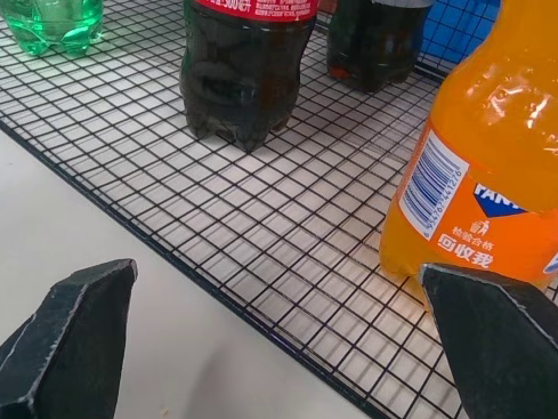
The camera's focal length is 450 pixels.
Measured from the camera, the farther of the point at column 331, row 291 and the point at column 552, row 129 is the point at column 331, row 291.
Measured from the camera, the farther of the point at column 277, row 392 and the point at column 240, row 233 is the point at column 240, row 233.
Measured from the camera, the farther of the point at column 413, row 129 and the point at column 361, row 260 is the point at column 413, row 129.
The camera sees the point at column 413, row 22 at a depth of 30.5 cm.
